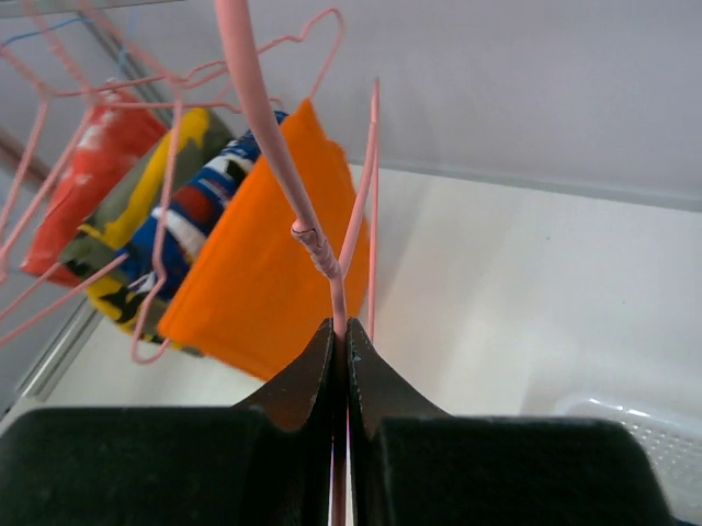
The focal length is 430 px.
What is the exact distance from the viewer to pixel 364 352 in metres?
0.109

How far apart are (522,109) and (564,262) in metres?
0.224

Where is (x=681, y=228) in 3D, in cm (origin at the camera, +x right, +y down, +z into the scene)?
(45.4, -5.3, 58.3)

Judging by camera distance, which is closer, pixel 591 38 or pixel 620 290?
pixel 591 38

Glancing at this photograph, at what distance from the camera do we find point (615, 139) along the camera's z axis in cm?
57.9

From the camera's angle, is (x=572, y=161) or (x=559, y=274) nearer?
(x=559, y=274)

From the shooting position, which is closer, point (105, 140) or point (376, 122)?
point (105, 140)

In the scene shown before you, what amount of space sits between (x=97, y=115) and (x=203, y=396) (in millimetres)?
418

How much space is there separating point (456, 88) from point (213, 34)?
410mm

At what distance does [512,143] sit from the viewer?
65.6 cm

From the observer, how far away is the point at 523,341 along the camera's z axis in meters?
0.561

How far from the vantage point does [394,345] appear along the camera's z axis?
1.986 feet

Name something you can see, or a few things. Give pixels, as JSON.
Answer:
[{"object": "pink hanger", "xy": [264, 115]}]

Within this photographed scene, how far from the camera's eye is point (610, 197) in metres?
0.638

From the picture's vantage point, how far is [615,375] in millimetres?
511

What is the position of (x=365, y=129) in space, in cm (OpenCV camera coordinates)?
(2.7, -24.4, 76.4)

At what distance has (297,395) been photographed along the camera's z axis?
0.083m

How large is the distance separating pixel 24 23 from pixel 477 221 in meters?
0.800
